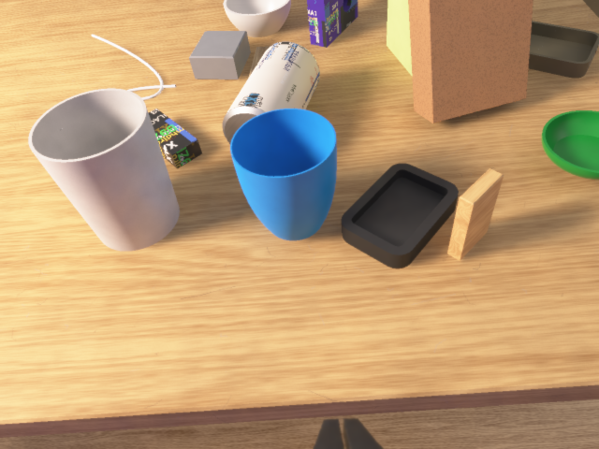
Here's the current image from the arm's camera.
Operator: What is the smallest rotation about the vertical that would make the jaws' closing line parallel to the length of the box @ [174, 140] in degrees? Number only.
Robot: 50
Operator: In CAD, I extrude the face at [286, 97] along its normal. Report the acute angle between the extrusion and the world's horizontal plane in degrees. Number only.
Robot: 42
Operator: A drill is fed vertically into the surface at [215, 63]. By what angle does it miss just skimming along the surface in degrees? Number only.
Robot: 1
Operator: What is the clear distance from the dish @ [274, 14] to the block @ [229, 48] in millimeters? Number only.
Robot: 23
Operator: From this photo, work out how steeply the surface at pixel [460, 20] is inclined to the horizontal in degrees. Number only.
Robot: 73
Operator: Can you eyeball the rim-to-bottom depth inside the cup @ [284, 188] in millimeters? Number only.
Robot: 86
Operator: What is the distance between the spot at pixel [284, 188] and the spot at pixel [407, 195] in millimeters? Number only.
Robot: 132
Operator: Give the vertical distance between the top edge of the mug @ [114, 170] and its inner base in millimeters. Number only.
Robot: 105
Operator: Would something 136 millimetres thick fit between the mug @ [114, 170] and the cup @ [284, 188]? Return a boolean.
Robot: False
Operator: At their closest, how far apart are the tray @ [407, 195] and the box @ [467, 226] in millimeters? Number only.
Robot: 18
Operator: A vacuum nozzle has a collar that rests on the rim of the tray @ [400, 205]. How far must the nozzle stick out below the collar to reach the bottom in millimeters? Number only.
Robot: 10
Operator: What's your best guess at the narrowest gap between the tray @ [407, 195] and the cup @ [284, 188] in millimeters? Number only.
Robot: 12
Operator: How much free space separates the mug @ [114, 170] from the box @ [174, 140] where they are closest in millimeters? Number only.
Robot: 30
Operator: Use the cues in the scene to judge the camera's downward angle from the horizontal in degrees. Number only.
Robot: 49
